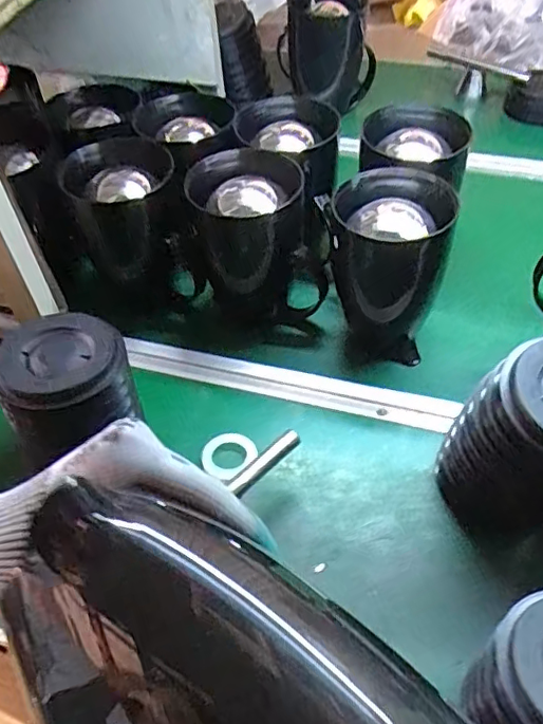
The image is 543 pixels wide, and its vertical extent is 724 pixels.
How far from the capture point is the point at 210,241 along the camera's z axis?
769mm

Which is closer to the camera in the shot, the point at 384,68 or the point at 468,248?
the point at 468,248

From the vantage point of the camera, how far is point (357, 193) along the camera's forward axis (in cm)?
67.0

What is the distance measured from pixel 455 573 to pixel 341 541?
0.111 meters

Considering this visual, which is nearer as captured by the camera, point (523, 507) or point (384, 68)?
point (523, 507)

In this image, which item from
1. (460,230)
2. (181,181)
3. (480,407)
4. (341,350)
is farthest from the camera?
(460,230)

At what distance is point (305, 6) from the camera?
1.040 m

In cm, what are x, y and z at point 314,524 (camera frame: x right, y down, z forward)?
(4.3, 16.4, 59.5)

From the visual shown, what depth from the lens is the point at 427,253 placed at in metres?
0.643

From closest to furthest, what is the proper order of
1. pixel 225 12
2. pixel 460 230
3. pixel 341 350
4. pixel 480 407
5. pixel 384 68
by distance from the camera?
pixel 480 407 < pixel 341 350 < pixel 460 230 < pixel 225 12 < pixel 384 68

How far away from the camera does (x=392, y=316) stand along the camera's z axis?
720mm

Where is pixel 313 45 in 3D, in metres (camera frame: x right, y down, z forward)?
(0.070, -0.514, 1.031)

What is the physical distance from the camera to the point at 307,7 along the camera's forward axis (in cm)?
104.4

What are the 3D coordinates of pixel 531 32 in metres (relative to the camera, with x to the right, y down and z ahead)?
(0.695, -0.873, 1.665)

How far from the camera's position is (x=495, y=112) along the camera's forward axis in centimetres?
112.7

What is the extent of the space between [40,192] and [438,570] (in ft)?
1.918

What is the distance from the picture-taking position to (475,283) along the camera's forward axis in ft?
3.212

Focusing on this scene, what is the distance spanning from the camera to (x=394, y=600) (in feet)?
1.770

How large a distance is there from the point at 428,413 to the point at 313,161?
0.332 metres

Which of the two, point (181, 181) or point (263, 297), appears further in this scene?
point (263, 297)

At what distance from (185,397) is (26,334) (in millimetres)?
193

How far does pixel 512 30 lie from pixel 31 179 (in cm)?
150.1

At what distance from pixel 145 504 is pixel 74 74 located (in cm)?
108.6
